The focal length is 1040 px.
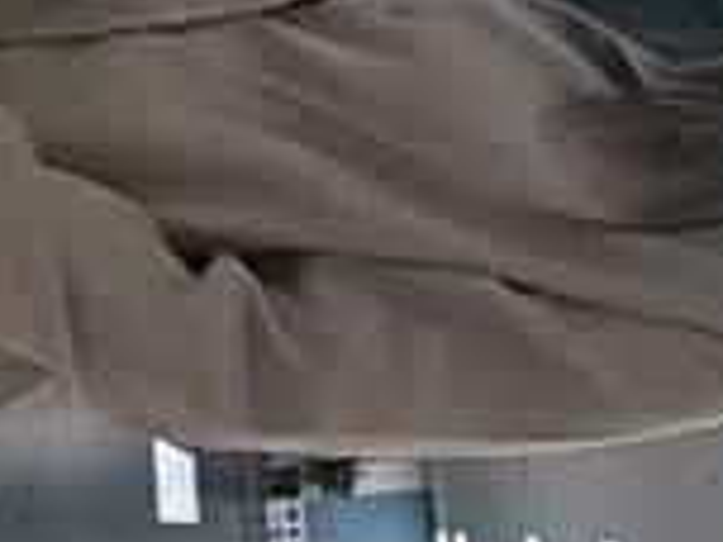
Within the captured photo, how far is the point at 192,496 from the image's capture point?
7.791 meters

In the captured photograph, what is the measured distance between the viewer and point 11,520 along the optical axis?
11.262 feet

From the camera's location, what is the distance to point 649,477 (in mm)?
5526

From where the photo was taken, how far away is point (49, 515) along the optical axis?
12.766 feet
